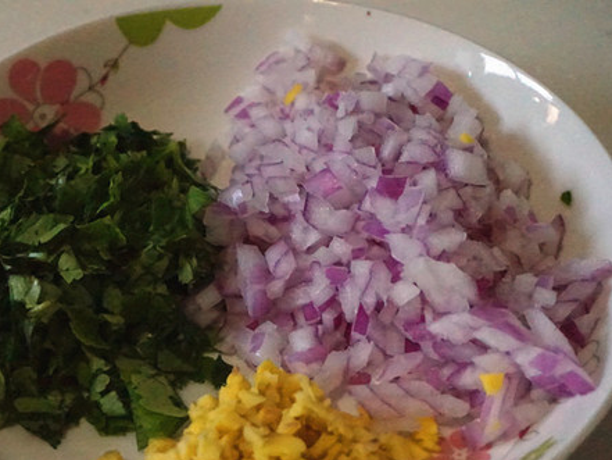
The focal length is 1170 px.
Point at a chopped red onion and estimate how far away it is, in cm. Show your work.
Pixel: (394, 249)
Opposite edges: (232, 103), (557, 399)
Apparent size = √((557 - 232)² + (399 - 103)²) = 440 px
Real size ≈ 11.6 cm
Distance = focal length × real size / apparent size = 1170 × 11.6 / 440 = 30.8 cm
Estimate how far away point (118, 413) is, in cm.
29.8
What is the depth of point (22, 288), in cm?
30.0
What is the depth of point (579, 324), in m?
0.295
